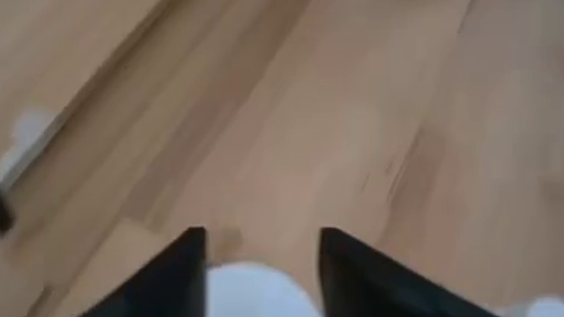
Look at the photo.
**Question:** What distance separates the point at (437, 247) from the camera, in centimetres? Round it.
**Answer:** around 31 cm

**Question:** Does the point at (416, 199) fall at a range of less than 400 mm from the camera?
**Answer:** yep

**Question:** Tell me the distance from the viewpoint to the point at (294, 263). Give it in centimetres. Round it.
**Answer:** around 28 cm

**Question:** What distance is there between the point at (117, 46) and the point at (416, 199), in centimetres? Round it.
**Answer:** around 21 cm

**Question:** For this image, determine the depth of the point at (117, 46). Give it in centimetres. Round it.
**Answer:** around 26 cm

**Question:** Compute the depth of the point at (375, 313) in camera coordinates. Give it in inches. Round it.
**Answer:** around 3 in

